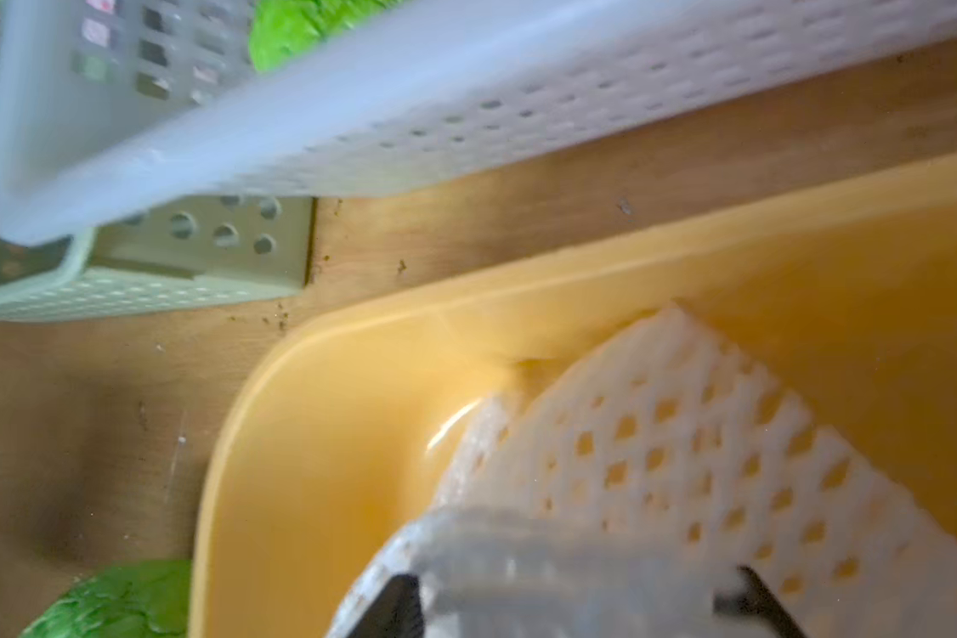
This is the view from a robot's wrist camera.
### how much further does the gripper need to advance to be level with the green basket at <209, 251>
12.4cm.

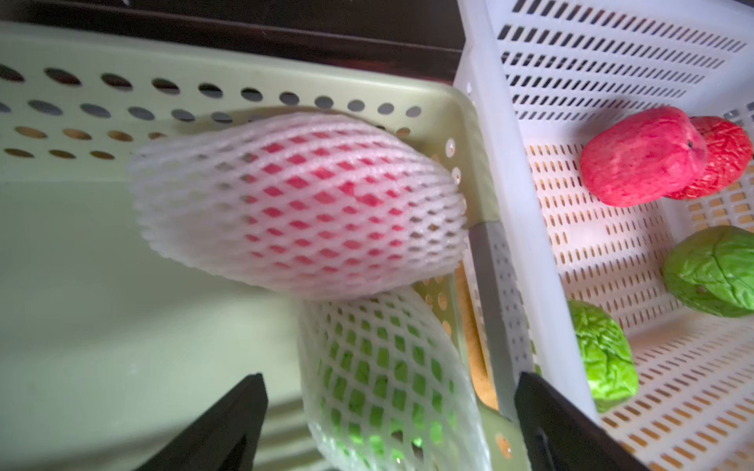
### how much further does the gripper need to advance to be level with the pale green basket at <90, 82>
3.9cm.

